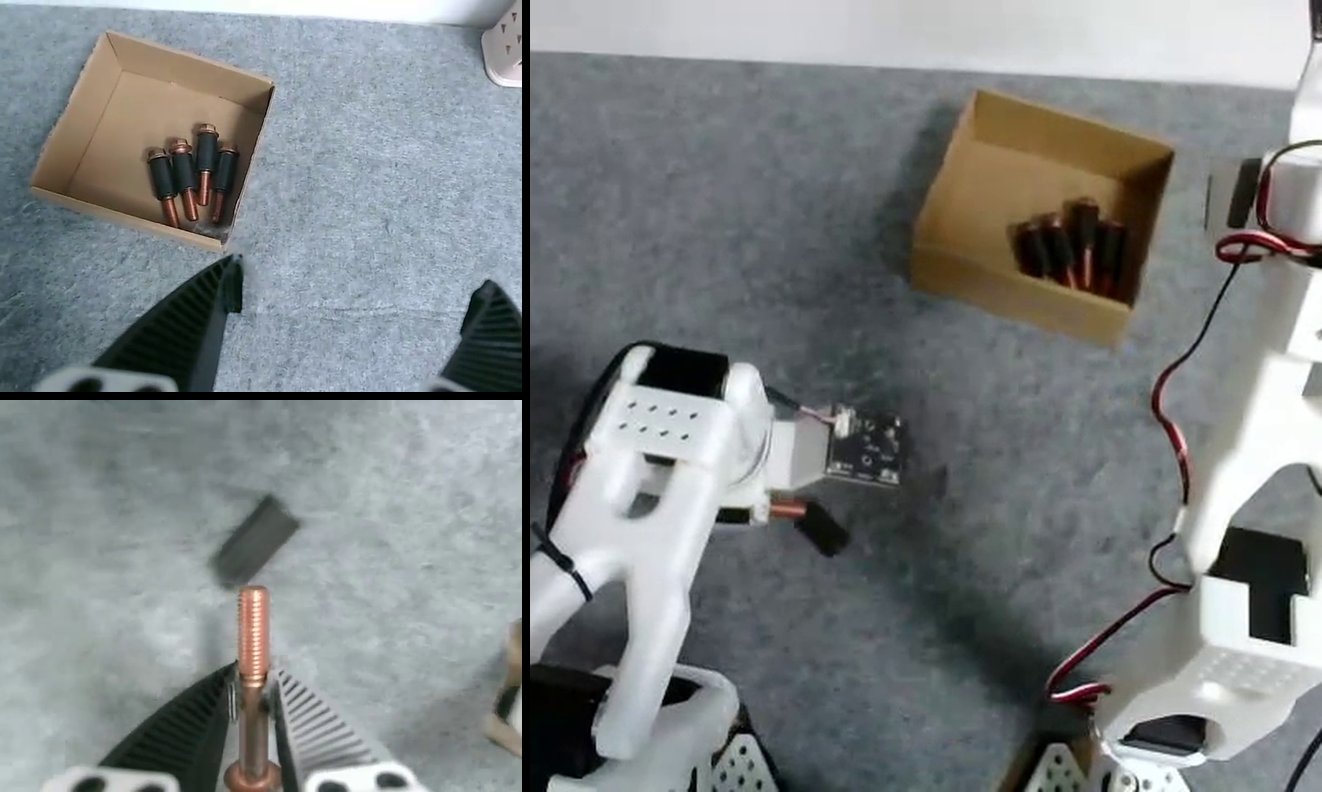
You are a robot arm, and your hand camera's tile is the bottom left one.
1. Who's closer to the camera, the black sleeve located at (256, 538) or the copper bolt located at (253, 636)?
the copper bolt
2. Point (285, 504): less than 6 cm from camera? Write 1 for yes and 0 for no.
0
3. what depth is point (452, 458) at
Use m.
0.135 m
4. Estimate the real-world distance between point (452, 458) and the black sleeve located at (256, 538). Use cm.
7.8 cm
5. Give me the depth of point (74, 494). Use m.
0.146 m
